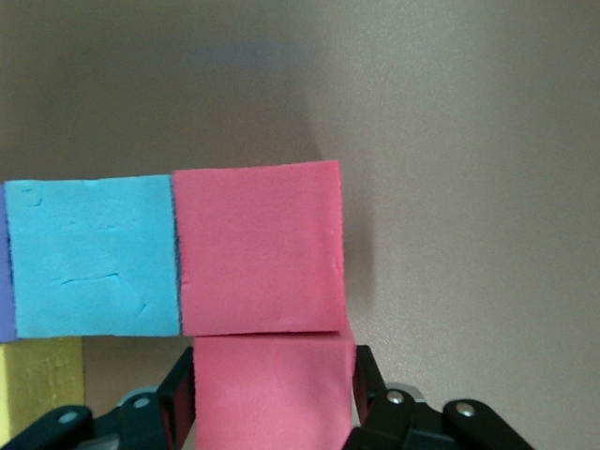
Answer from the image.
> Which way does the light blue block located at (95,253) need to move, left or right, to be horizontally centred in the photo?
right
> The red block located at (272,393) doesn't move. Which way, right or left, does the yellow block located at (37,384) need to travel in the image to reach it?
right
